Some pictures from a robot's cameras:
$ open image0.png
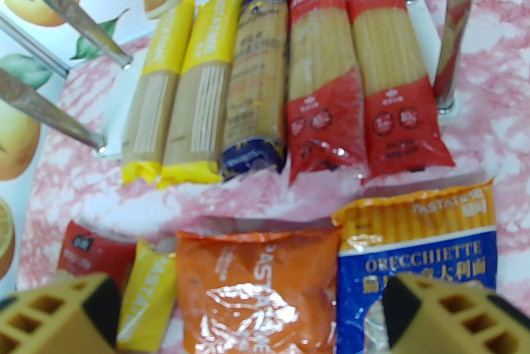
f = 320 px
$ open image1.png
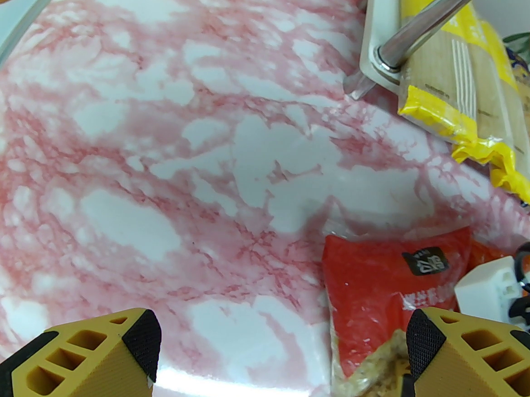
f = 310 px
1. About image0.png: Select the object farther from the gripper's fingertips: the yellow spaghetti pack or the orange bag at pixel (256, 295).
The yellow spaghetti pack
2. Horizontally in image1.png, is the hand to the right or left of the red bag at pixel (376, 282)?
Left
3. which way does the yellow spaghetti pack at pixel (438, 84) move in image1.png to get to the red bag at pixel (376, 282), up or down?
Down
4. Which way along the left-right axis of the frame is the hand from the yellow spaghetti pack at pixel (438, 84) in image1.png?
Left
